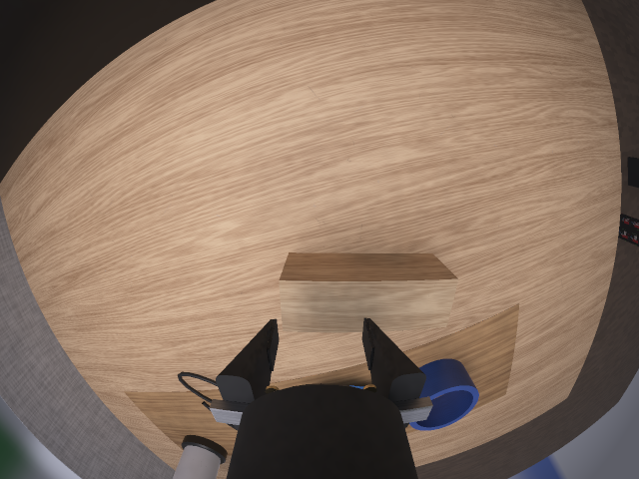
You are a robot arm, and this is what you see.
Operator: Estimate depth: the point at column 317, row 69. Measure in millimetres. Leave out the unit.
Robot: 190
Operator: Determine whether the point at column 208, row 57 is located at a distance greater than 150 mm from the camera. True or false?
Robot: True
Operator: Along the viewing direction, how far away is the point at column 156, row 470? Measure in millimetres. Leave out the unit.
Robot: 386
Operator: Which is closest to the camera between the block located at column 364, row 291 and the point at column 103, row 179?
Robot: block located at column 364, row 291
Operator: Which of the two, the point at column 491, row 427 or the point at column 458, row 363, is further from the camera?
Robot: point at column 491, row 427
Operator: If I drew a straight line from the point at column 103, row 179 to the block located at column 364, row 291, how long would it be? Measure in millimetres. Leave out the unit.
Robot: 292
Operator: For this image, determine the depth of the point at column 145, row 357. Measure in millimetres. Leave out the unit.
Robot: 292
